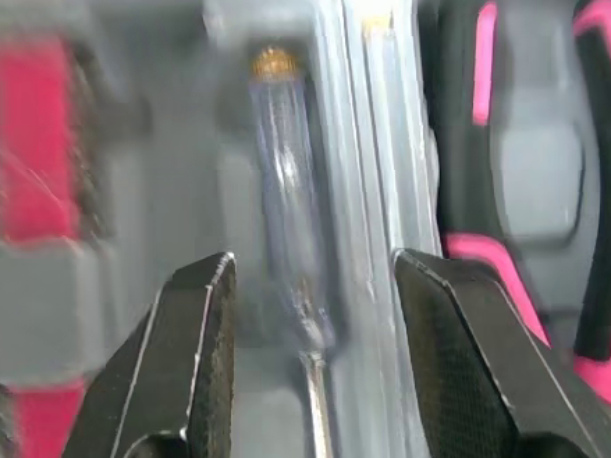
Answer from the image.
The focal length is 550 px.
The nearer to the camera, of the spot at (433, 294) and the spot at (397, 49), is the spot at (433, 294).
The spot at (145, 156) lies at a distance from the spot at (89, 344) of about 44 mm.
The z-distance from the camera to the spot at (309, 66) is 121 mm.
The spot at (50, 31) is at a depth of 114 mm.
